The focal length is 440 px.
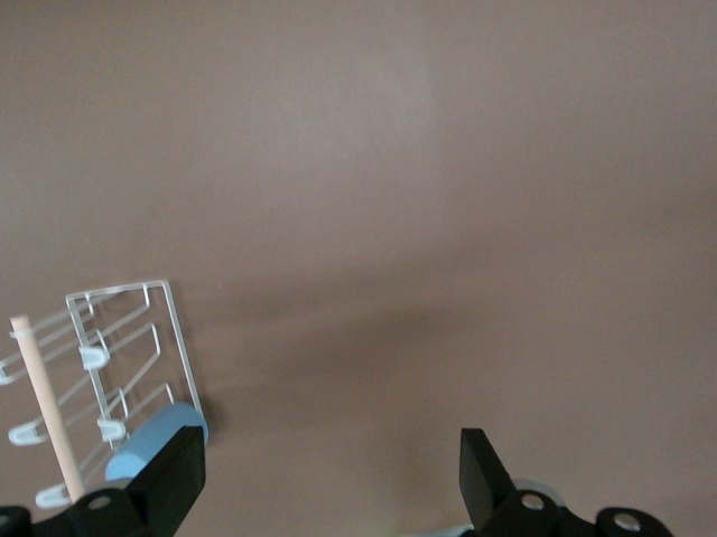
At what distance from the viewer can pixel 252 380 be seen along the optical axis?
598 mm

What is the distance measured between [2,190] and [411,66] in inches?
20.79

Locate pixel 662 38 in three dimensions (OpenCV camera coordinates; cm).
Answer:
(35.7, -27.9, 51.1)

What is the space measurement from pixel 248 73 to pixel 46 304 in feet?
1.32

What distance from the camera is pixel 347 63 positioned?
20.16 inches

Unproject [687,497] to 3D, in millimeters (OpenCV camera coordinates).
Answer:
(490, 338, 650)

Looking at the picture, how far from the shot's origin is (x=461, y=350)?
1.945 ft

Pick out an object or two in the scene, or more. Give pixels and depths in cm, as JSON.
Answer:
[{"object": "rack", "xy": [168, 324], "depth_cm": 57.8}, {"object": "cup", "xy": [140, 449], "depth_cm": 46.2}]

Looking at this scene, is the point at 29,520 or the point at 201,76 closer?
the point at 29,520

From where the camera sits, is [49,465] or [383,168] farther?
[49,465]

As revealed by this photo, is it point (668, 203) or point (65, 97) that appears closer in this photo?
point (65, 97)

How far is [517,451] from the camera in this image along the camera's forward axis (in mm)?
627

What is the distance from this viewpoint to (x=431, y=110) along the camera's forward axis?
0.53 m

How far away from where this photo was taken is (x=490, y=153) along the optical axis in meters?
0.54

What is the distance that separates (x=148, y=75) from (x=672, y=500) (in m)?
0.94

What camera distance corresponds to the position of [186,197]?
543 mm

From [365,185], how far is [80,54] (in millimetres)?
368

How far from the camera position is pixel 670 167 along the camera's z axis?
0.54m
